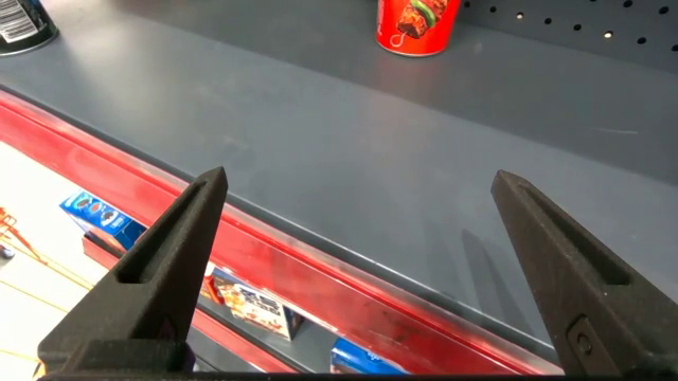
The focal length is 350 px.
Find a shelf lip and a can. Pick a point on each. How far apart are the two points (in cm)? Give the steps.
Shelf lip: pixel (400, 327), depth ≈ 16.0 cm
Can: pixel (415, 21), depth ≈ 28.1 cm
Gap across the image ≈ 20.2 cm
Depth gap = 28.1 - 16.0 = 12.1 cm
Total distance = √(gap across the image² + depth gap²) = √(20.2² + 12.1²) = 23.5 cm
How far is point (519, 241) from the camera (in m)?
0.107
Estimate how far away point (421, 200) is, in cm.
18.8
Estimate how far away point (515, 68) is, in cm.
26.8
